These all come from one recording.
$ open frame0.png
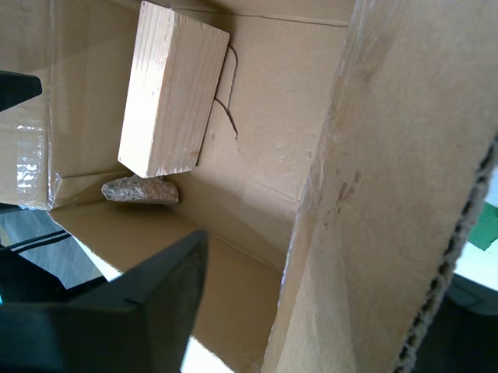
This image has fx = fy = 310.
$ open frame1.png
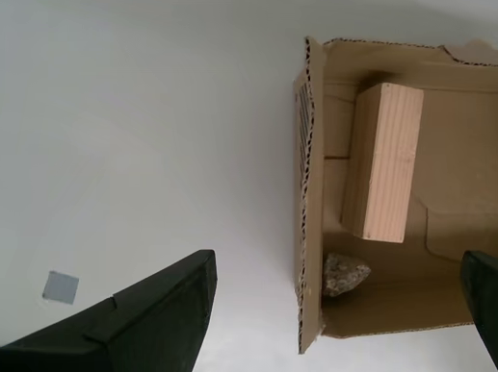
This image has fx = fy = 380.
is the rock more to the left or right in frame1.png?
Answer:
right
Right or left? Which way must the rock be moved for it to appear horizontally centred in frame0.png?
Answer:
right
